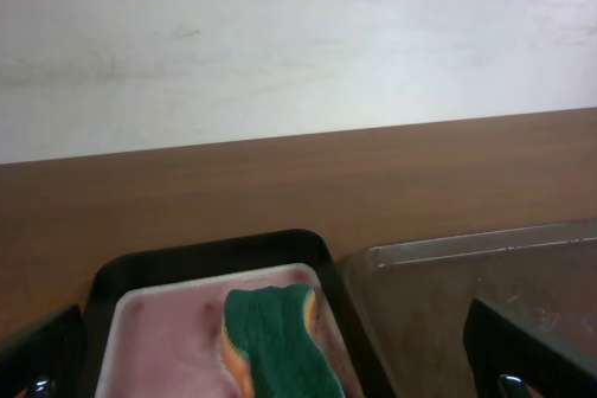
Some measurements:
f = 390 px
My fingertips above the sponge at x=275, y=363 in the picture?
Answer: yes
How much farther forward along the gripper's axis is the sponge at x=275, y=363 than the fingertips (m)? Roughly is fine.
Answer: 0.09m
